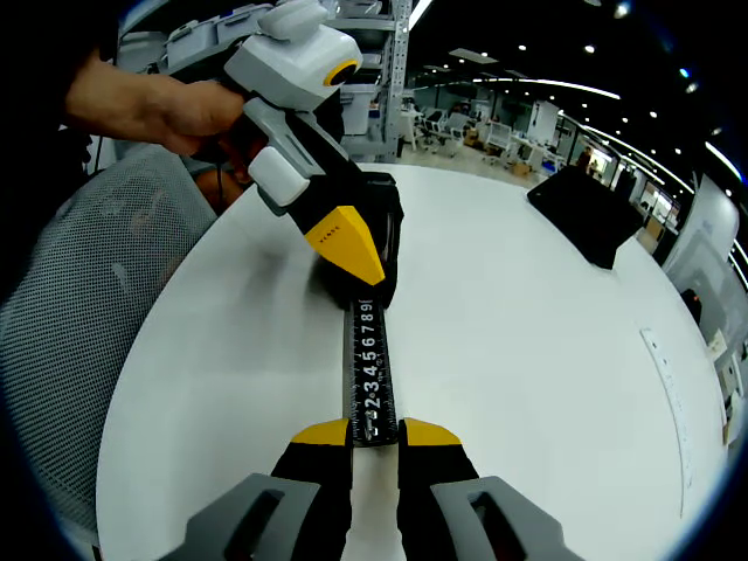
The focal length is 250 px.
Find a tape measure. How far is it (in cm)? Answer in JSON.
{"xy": [372, 415], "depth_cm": 11.3}
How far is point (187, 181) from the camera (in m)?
0.240
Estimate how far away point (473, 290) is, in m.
0.213
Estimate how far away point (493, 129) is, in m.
3.194
